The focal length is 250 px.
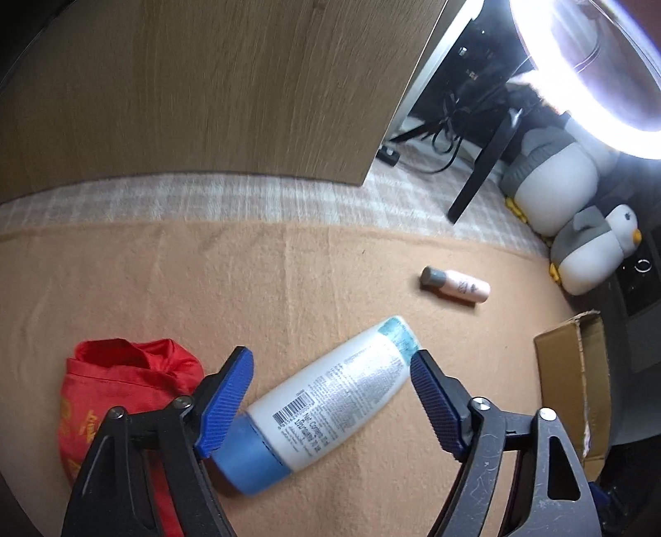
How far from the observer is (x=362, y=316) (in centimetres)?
17.8

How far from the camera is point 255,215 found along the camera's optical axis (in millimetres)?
188

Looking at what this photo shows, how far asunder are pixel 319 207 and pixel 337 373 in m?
0.140

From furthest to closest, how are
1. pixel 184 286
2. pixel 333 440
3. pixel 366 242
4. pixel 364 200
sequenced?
pixel 364 200 > pixel 366 242 > pixel 184 286 > pixel 333 440

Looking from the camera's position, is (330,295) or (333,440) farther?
(330,295)

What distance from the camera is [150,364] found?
89mm

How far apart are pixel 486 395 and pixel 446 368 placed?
2.29 inches

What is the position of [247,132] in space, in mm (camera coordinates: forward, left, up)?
(168, 67, 118)

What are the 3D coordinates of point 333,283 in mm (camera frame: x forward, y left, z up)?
(182, -1, -1)

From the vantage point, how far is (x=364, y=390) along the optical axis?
4.94 inches

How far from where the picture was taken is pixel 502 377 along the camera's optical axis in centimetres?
19.6

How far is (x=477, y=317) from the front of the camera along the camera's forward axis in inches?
8.45

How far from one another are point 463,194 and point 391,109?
133mm

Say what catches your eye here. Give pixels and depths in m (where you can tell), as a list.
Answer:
- crumpled red fabric pouch (120, 384)
- small pink bottle (457, 286): 0.199 m
- smooth white plastic tube (339, 397): 0.118 m

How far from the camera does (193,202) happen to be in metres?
0.174

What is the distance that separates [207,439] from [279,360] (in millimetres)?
87

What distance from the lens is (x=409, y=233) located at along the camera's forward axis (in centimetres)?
22.4

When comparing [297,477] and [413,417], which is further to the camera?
[413,417]
